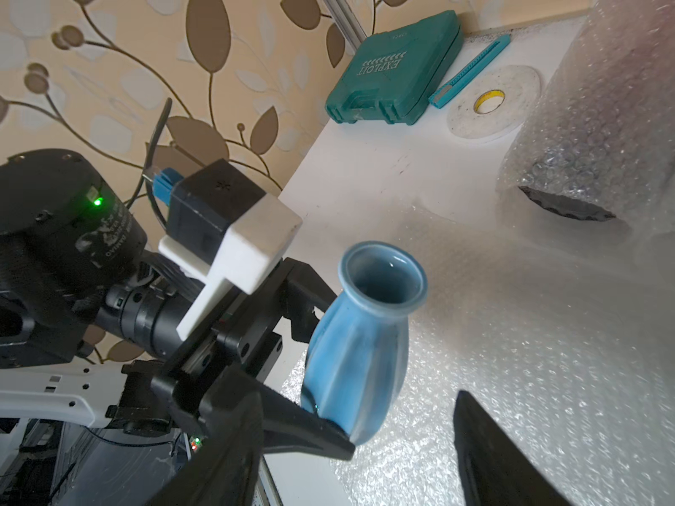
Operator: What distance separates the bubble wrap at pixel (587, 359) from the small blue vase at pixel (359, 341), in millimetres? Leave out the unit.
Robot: 217
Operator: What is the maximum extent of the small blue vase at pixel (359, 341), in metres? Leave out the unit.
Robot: 0.087
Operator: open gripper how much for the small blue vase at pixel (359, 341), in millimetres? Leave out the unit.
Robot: 46
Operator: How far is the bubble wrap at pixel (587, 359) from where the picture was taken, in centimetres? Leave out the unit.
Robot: 22.7
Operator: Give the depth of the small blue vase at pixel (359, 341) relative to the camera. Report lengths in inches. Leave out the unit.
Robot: 4.9
